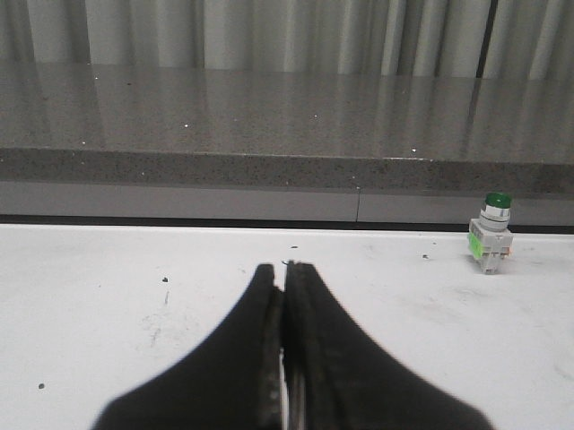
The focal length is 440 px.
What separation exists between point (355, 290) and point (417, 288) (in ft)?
0.203

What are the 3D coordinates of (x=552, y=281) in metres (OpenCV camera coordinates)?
(0.271, 0.089, 0.453)

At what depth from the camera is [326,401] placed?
6.6 cm

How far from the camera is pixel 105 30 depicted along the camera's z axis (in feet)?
3.326

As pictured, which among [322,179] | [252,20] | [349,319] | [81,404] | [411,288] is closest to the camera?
[349,319]

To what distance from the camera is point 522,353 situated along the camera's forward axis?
1.175ft

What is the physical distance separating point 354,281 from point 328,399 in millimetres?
385

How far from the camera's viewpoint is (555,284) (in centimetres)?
44.8

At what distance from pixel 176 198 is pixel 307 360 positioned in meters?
0.464

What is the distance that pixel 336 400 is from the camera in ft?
0.206

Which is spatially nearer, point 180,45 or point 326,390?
point 326,390

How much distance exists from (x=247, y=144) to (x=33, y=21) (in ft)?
2.541

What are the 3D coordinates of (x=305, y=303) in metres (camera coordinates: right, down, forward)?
(0.004, 0.024, 0.096)

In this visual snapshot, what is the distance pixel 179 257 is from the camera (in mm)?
470

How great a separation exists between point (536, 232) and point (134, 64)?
0.934 m

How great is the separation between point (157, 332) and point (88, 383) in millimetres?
64

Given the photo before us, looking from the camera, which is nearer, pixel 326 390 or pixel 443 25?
pixel 326 390

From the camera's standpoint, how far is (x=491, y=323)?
390mm

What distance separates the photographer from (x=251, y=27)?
3.433 ft

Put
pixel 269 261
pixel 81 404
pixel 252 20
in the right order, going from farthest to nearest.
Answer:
1. pixel 252 20
2. pixel 269 261
3. pixel 81 404

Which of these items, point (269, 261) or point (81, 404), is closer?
point (81, 404)

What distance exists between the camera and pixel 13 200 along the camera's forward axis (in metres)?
0.517

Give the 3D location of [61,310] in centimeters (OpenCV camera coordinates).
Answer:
(-19.7, 10.0, 38.6)
